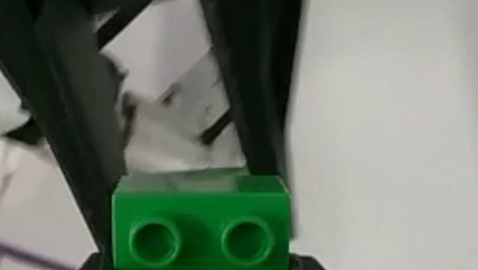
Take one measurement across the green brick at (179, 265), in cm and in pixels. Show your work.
True size ~ 3.0 cm
Opposite edges: (114, 265), (288, 265)
Size in the image = 288 - 114 = 174 px
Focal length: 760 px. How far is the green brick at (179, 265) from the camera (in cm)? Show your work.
Distance from the camera = focal length * true size / size in the image = 760 * 3.0 / 174 = 13.1 cm
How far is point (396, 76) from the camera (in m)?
0.46
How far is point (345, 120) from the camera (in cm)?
48.6
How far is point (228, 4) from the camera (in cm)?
16.3
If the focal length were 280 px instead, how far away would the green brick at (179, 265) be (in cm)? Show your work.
Distance from the camera = focal length * true size / size in the image = 280 * 3.0 / 174 = 4.8 cm
